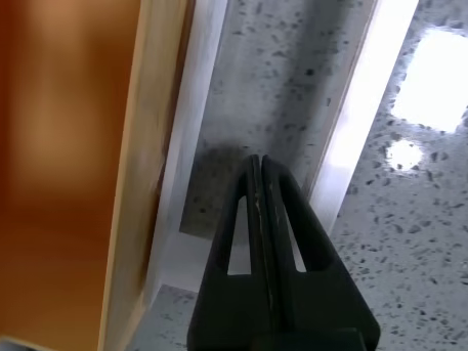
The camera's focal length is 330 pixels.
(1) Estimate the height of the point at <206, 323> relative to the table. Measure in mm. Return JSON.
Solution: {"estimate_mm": 87}
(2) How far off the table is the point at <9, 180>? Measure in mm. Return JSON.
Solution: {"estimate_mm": 16}
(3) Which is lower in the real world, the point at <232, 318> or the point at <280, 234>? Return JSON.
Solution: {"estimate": "point at <280, 234>"}
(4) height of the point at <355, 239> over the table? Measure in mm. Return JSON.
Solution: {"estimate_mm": 0}
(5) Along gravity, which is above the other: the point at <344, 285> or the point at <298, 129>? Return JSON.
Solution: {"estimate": "point at <344, 285>"}
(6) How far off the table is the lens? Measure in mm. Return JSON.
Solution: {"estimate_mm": 143}
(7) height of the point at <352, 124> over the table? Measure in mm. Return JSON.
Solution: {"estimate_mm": 26}
